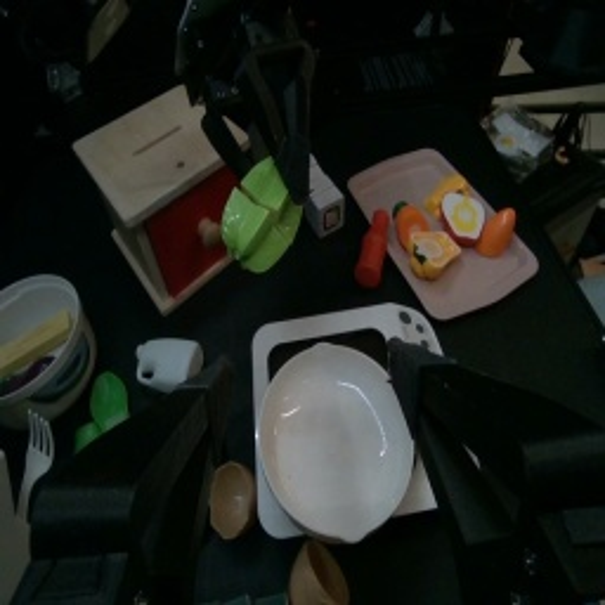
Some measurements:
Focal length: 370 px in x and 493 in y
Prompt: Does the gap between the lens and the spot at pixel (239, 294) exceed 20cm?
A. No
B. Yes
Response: B

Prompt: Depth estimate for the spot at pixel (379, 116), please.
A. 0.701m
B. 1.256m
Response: A

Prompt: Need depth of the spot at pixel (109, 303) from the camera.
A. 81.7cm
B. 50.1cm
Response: B

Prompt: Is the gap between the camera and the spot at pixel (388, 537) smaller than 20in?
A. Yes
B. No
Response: A

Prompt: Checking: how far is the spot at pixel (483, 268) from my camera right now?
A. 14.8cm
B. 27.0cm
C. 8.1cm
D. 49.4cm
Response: D

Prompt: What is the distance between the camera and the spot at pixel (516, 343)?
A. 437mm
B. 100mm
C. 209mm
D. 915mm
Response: A

